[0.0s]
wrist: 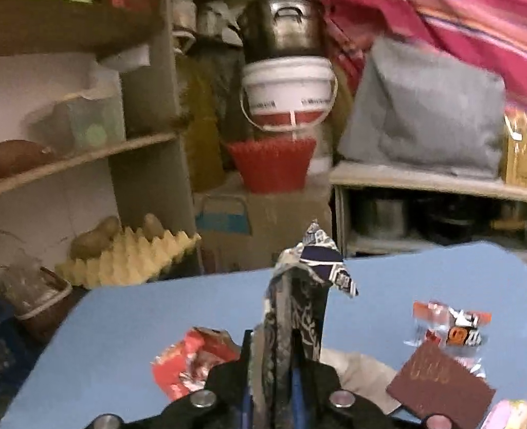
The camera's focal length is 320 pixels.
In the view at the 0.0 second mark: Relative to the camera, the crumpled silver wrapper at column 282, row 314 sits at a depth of ten centimetres.
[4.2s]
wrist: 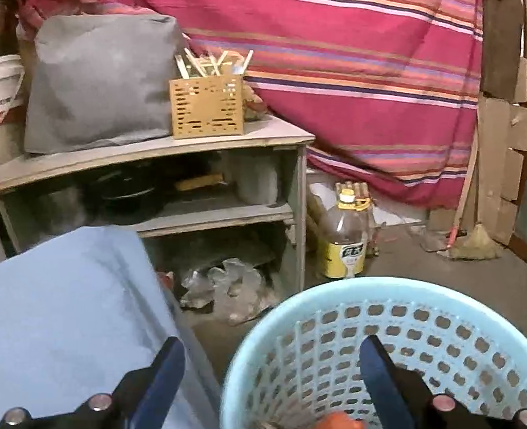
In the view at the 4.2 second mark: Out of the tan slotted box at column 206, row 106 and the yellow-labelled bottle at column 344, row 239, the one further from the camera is the yellow-labelled bottle.
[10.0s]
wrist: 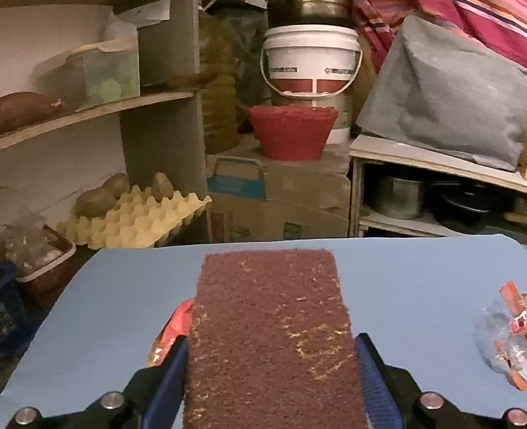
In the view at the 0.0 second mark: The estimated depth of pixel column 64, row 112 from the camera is fifty centimetres.
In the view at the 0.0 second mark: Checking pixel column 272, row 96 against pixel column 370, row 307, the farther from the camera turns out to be pixel column 272, row 96.
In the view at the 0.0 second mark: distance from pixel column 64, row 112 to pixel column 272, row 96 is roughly sixty centimetres
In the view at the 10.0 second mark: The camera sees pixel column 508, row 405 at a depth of eighteen centimetres.
